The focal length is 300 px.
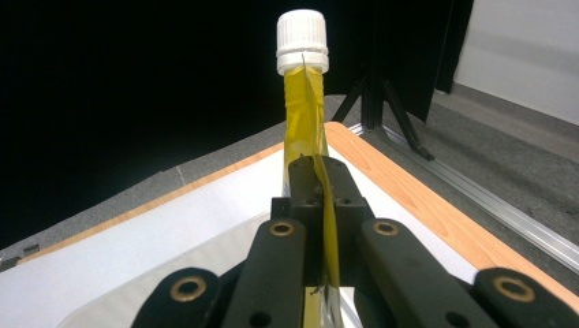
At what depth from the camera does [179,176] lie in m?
1.437

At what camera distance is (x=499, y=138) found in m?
1.385

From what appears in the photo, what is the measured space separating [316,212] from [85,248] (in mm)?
436

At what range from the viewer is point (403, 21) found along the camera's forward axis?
116.6cm

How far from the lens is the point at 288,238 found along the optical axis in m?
0.066

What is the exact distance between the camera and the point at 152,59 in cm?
97.1

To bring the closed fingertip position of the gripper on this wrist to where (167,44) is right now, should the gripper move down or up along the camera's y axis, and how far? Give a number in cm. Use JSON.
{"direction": "up", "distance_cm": 39.8}

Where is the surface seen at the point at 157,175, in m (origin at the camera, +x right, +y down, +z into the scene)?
(-0.648, 0.059, 1.465)

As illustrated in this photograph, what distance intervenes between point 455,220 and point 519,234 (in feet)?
2.931

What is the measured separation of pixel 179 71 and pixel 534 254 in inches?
52.44

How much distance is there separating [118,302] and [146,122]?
0.937m

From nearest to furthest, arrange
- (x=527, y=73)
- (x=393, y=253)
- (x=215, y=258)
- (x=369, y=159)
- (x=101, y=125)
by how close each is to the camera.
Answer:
1. (x=393, y=253)
2. (x=215, y=258)
3. (x=369, y=159)
4. (x=101, y=125)
5. (x=527, y=73)

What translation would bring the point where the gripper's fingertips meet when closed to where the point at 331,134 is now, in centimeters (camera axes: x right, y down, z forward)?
(6.7, -5.8, 41.9)

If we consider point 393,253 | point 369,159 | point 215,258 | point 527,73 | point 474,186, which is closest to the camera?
point 393,253

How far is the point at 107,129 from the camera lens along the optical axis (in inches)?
39.69

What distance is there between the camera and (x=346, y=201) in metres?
0.080

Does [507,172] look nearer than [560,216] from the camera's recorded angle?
No

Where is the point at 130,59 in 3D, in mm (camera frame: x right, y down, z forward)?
(-506, -333, 942)

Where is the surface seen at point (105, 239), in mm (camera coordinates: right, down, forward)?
(-250, 104, 403)

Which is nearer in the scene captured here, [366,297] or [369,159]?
[366,297]

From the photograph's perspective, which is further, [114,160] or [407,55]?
[407,55]

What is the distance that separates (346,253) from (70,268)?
432 millimetres

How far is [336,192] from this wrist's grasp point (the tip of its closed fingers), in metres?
0.030

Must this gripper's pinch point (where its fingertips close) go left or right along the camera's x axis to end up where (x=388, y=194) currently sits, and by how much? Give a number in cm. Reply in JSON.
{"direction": "right", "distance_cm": 12.9}

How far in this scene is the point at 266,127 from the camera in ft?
4.423

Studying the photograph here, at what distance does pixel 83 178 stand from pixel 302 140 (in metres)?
1.189

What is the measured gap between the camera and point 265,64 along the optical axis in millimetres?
1171
